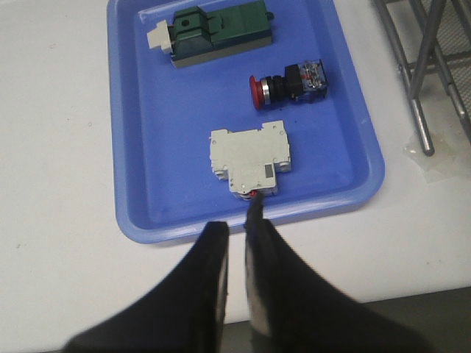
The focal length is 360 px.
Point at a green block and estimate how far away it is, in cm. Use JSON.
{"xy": [213, 33], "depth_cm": 39.0}
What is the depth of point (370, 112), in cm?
36.8
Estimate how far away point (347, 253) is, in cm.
33.1
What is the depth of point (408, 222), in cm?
33.1
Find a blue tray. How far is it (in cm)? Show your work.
Position in the image: (140, 148)
Opposite edges: (111, 122), (367, 109)
Span in pixels = √((367 - 111)² + (122 - 109)²) = 256 px
Actual span ≈ 25.5 cm
Distance = focal length · actual span / span in pixels = 360 · 25.5 / 256 = 35.9 cm
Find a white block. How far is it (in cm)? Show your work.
Position in the image: (250, 158)
Opposite edges: (212, 167), (289, 155)
Span in pixels = √((289 - 212)² + (167 - 155)²) = 78 px
Actual span ≈ 7.3 cm
Distance = focal length · actual span / span in pixels = 360 · 7.3 / 78 = 33.7 cm
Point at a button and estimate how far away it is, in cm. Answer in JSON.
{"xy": [288, 84], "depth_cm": 35.9}
